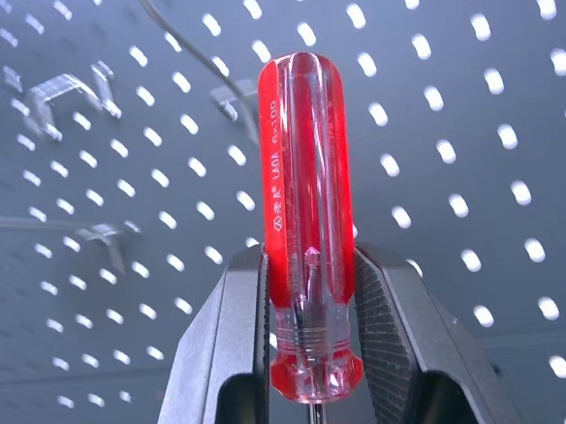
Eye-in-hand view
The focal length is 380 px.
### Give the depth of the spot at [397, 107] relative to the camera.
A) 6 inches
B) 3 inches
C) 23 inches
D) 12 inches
A

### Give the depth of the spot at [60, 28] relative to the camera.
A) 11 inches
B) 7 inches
B

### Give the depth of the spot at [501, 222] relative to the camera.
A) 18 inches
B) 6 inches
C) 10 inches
B

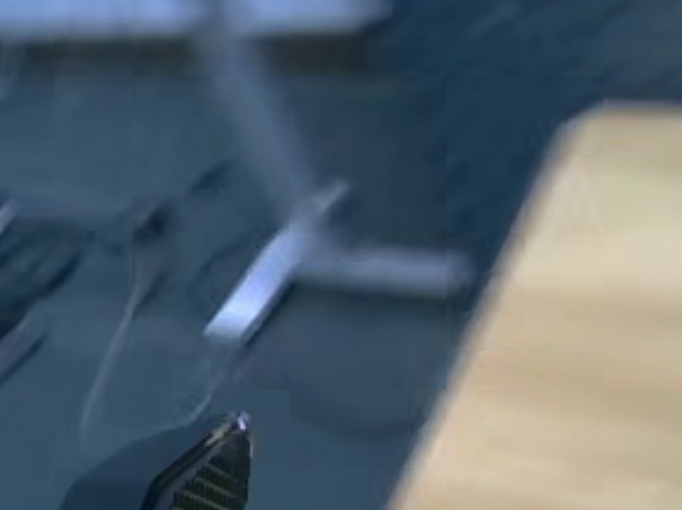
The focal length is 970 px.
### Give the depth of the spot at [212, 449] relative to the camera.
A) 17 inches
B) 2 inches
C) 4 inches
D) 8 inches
C

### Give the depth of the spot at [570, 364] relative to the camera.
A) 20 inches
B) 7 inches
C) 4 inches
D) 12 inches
D

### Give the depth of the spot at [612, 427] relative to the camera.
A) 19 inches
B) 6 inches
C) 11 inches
C

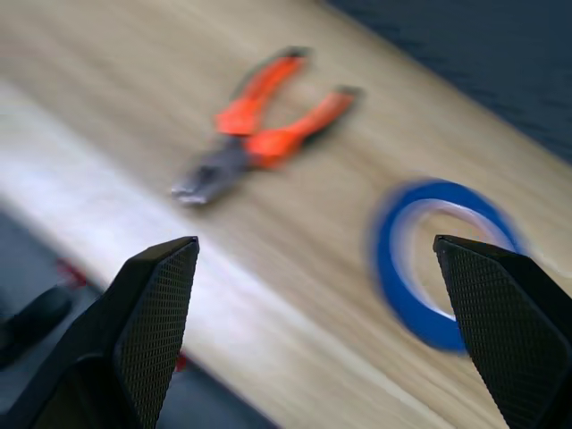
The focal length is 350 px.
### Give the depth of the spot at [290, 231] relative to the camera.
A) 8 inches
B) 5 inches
A

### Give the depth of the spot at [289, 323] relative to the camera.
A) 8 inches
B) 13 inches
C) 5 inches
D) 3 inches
A

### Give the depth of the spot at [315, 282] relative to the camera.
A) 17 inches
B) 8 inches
B

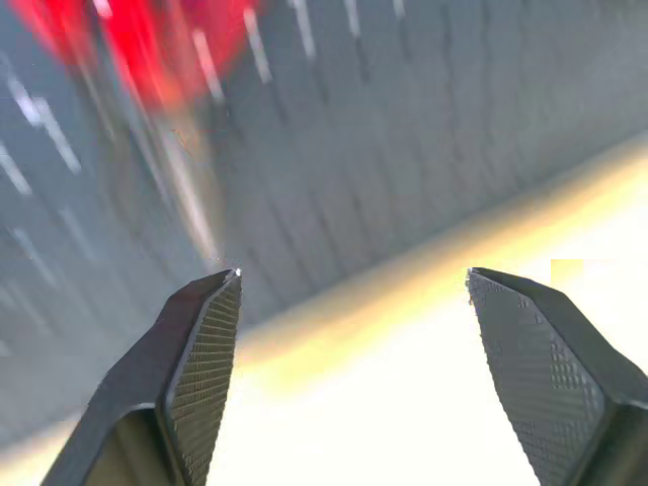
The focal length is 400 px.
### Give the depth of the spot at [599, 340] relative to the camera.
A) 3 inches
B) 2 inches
A

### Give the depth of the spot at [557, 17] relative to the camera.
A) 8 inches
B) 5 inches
A

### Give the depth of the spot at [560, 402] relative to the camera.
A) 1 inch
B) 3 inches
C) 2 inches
B

